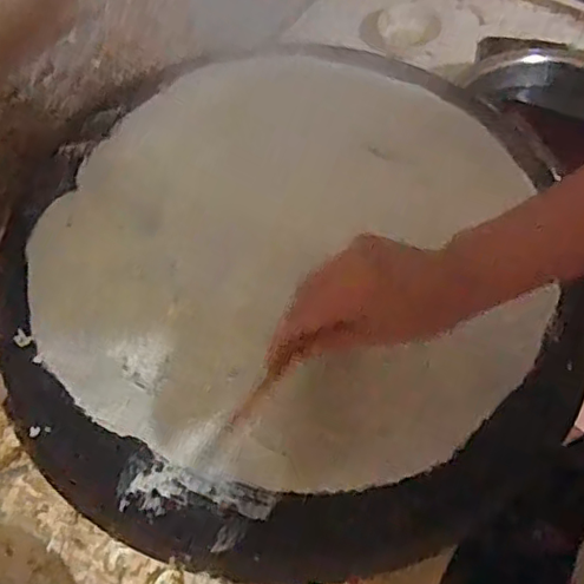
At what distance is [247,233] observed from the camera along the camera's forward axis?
62.3 cm

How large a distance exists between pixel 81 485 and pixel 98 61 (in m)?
0.535

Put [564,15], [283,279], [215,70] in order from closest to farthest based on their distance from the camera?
[283,279] → [215,70] → [564,15]

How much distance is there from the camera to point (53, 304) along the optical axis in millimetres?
600

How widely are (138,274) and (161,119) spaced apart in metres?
0.185

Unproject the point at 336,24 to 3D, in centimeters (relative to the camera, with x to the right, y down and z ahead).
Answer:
(8.1, -48.3, 117.4)

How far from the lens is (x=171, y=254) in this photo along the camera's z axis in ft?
2.008

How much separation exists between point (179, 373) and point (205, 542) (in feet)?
0.436

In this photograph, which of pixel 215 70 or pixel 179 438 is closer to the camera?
pixel 179 438

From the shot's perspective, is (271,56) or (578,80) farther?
(578,80)

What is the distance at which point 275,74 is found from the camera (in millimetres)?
698

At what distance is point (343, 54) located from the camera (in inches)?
28.65

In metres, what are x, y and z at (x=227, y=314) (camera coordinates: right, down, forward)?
(-0.057, 0.019, 0.582)

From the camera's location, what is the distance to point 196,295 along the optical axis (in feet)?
1.937

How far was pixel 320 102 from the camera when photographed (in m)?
0.676

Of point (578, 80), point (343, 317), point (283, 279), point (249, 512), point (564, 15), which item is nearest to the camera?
point (343, 317)

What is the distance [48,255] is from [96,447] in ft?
0.661

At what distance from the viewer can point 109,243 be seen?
632mm

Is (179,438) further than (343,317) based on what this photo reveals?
Yes

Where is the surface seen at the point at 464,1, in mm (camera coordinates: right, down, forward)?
(314, -530, 1190)

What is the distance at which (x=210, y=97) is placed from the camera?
683 millimetres

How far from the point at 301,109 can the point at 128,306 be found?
26.6 cm

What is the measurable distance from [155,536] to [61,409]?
129 millimetres
